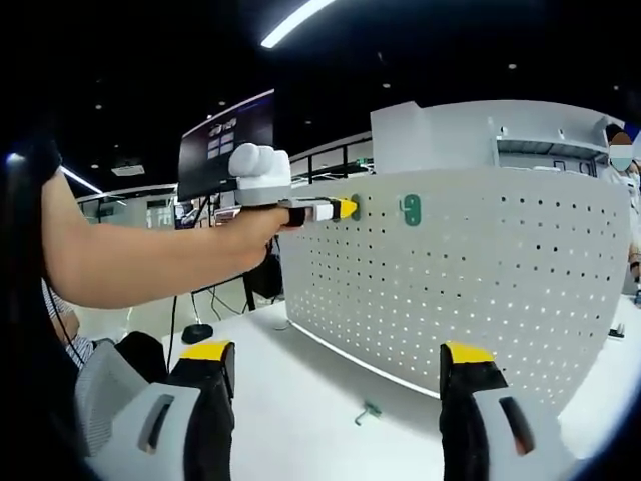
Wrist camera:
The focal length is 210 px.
Operator: Determine whether the dark monitor at (225,140) or the white tabletop at (300,401) is closer to the camera.
Robot: white tabletop
Operator: Estimate the camera's range to the spot at (242,129). (Unit: inches)
Robot: 24.8
Operator: the depth at the spot at (344,144) (inches)?
Robot: 154.5
Operator: What distance separates the spot at (401,140) from the camera (inches)?
Robot: 102.3
Operator: From this vantage point, how far off is the spot at (485,165) (inches)?
Robot: 77.1
